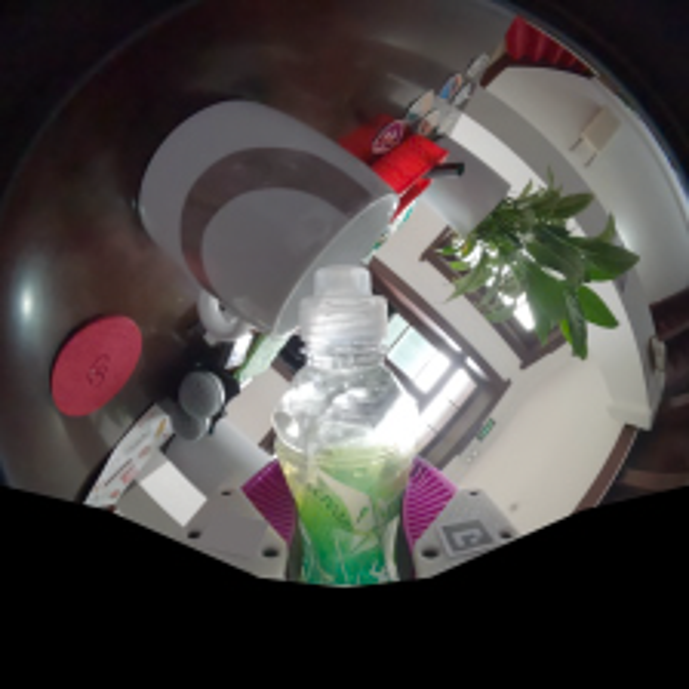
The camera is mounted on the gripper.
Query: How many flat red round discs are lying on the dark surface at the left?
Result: There is one flat red disc there.
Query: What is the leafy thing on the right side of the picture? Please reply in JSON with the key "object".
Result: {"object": "green plant"}
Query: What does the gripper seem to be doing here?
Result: It seems to be holding a bottle up to the mouth of a cup, perhaps to pour into it.
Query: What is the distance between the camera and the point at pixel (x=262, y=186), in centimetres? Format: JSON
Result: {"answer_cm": 7}
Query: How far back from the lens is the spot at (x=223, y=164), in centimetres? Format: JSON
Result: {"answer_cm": 7}
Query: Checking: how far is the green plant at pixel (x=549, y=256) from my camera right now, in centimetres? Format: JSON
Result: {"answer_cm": 33}
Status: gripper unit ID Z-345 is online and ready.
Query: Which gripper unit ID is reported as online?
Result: Unit ID Z-345.
